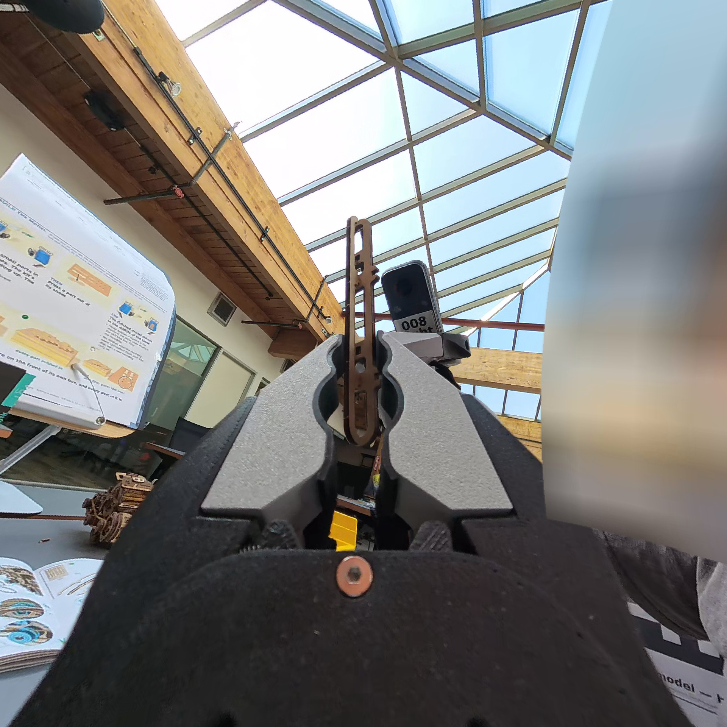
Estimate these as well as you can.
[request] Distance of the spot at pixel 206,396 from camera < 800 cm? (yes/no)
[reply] yes
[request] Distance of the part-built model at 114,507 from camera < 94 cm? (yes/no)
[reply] yes
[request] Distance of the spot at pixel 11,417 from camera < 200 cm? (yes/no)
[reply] no
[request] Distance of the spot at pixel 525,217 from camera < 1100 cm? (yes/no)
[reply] yes
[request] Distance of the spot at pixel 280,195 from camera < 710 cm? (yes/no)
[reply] yes
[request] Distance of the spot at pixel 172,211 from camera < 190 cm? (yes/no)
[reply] no
